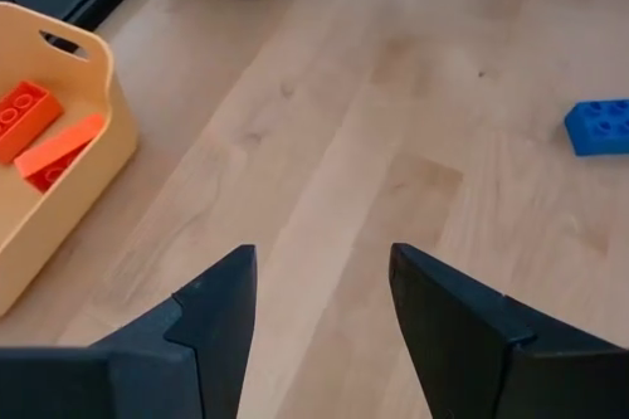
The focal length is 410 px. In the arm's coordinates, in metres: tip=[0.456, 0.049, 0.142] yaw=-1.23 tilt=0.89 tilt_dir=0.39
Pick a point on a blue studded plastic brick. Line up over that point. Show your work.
Blue studded plastic brick: at (617, 127)
Where the gripper would land: (319, 356)
Error right in the image ≈ 0.197 m
Error up in the image ≈ 0.132 m
Image right, in the arm's axes = (cos(yaw), sin(yaw)) = (cos(-1.23), sin(-1.23)) = (0.334, -0.942)
Image up, in the arm's axes = (-sin(yaw), cos(yaw)) = (0.942, 0.334)
Move = error right × image right + error up × image up = 0.197 × (0.334, -0.942) + 0.132 × (0.942, 0.334) = (0.190, -0.141) m
Goal = tip + move = (0.456, 0.049) + (0.190, -0.141) = (0.646, -0.092) m
Length of the move = √(0.190² + (-0.141)²) = 0.237 m
Lined up before the move (within 0.02 m)? 0.237 ≥ 0.02, so no
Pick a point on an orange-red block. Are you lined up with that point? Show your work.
Orange-red block: at (27, 110)
Where the gripper would land: (319, 356)
Error right in the image ≈ -0.214 m
Error up in the image ≈ 0.172 m
Image right, in the arm's axes = (cos(yaw), sin(yaw)) = (cos(-1.23), sin(-1.23)) = (0.334, -0.942)
Image up, in the arm's axes = (-sin(yaw), cos(yaw)) = (0.942, 0.334)
Move = error right × image right + error up × image up = -0.214 × (0.334, -0.942) + 0.172 × (0.942, 0.334) = (0.091, 0.259) m
Goal = tip + move = (0.456, 0.049) + (0.091, 0.259) = (0.547, 0.308) m
Length of the move = √(0.091² + 0.259²) = 0.275 m
Lined up (within 0.02 m)? 0.275 ≥ 0.02, so no
